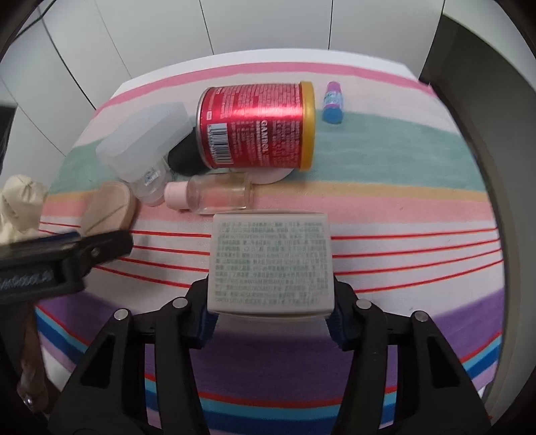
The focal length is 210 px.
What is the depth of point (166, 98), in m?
0.214
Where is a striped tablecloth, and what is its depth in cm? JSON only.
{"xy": [402, 207], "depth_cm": 13.8}
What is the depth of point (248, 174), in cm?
14.1
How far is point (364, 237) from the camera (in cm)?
13.1
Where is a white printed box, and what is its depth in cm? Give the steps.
Pixel: (271, 261)
Endpoints: (208, 263), (332, 266)
Apparent size = √((332 - 208)² + (266 - 263)²) = 124 px
Actual size ≈ 5.0 cm
Distance = focal length × actual size / apparent size = 210 × 5.0 / 124 = 8.5 cm
